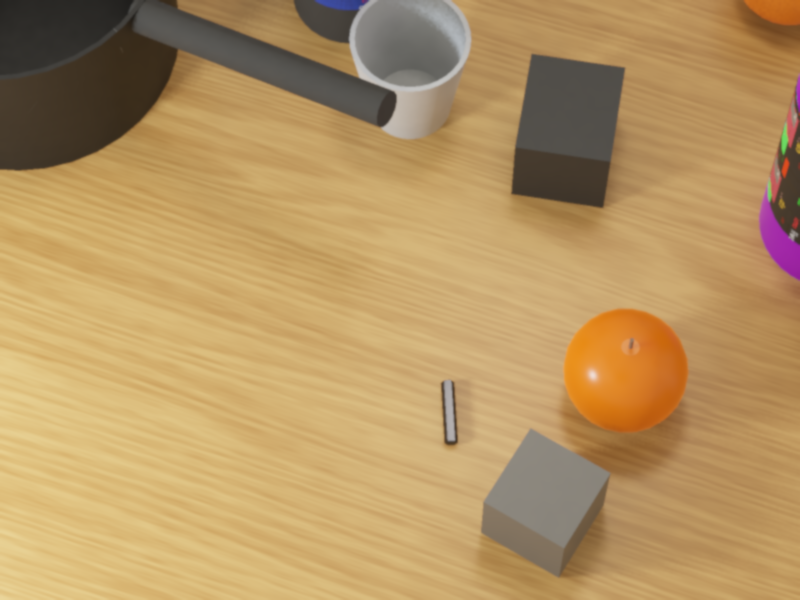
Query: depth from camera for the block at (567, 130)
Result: approx. 1.39 m
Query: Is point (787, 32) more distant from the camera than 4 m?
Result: no
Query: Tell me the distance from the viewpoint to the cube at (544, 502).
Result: approx. 1.30 m
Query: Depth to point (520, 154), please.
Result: approx. 1.40 m
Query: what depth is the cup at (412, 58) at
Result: approx. 1.47 m
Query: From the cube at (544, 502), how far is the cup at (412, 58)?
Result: approx. 0.32 m
